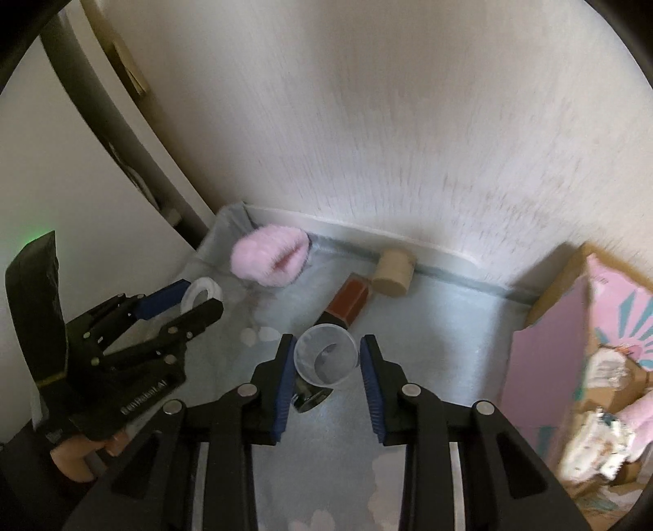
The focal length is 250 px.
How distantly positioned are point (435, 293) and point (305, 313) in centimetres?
11.8

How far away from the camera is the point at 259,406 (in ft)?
0.243

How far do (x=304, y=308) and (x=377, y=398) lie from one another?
6.13 inches

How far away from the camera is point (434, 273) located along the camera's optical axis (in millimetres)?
212

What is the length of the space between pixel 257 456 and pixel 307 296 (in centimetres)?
15.8

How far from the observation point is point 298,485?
0.487 ft

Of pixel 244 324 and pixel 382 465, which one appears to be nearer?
pixel 382 465

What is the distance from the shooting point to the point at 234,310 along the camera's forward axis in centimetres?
24.9

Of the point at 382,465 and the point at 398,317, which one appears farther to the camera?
the point at 398,317

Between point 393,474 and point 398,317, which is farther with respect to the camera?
point 398,317

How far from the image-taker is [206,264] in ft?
0.904

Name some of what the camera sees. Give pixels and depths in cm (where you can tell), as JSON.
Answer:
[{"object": "cardboard box", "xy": [580, 327]}, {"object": "tan cylinder", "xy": [394, 268], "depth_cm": 20.6}, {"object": "small clear plastic cup", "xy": [325, 360]}, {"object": "fluffy pink pouch", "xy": [269, 262], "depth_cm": 21.2}]

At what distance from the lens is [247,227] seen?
0.977 ft

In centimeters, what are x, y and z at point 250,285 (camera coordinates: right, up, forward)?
(-8.2, -1.2, 26.1)

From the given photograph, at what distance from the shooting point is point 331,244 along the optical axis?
0.252m

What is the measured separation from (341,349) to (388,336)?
0.075 metres

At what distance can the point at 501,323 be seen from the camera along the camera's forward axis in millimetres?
176

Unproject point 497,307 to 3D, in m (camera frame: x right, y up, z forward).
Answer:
(0.151, -0.029, 0.184)
